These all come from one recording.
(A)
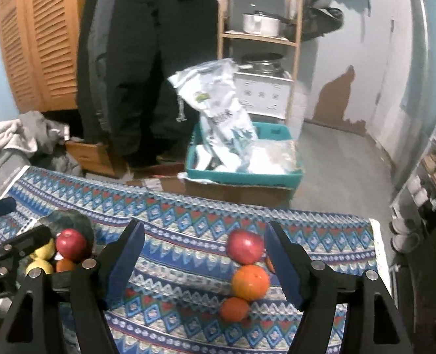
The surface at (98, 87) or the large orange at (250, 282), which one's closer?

The closer one is the large orange at (250, 282).

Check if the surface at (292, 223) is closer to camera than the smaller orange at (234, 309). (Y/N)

N

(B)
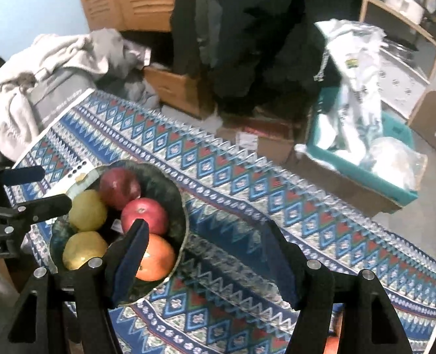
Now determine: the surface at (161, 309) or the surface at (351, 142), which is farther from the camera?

Farther: the surface at (351, 142)

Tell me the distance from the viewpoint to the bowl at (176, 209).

Maybe 27.4 centimeters.

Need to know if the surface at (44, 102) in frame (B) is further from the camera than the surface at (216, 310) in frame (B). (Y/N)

Y

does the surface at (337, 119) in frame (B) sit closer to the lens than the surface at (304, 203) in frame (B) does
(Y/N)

N

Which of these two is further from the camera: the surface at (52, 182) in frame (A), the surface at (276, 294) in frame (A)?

The surface at (52, 182) in frame (A) is more distant.

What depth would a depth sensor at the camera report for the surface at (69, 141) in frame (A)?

Looks like 88.6 centimeters.

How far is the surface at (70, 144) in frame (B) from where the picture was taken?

It's about 40.1 centimeters away.

